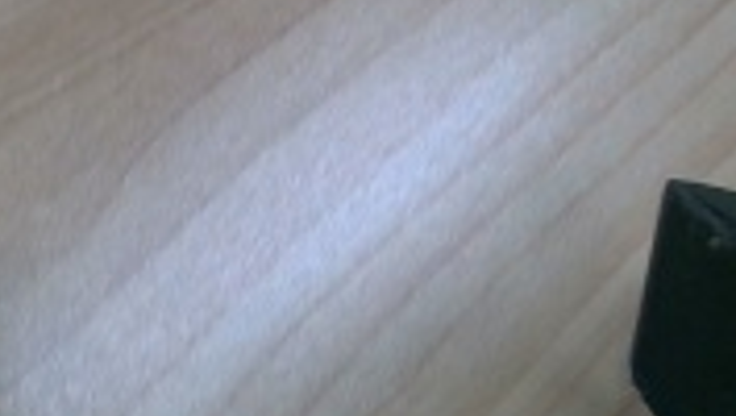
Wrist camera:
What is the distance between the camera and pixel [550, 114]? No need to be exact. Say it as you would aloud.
Thirteen centimetres.

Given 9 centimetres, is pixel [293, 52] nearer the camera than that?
No.

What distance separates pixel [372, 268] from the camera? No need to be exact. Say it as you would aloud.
Eleven centimetres.

